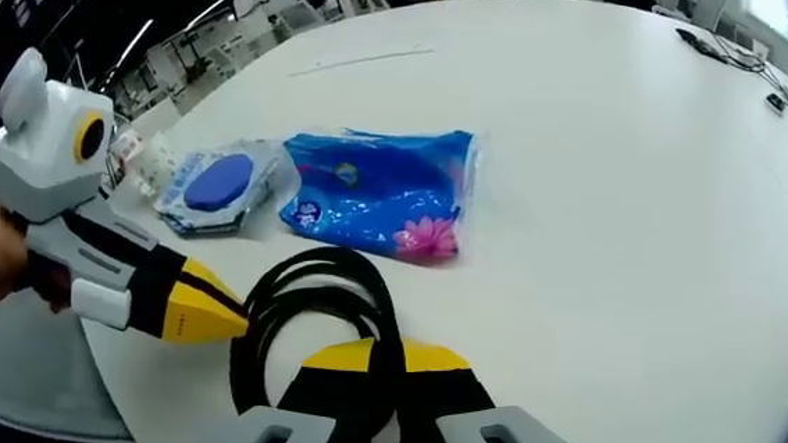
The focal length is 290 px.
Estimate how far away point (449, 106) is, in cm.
26.7
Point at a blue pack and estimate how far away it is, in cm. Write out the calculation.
Pixel: (380, 195)
Edges: (377, 135), (377, 253)
Apparent size = 253 - 135 = 118 px
True size ≈ 7.4 cm
Distance = focal length * true size / apparent size = 290 * 7.4 / 118 = 18.2 cm
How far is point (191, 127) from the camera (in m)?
0.568
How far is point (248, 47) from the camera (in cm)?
297.6
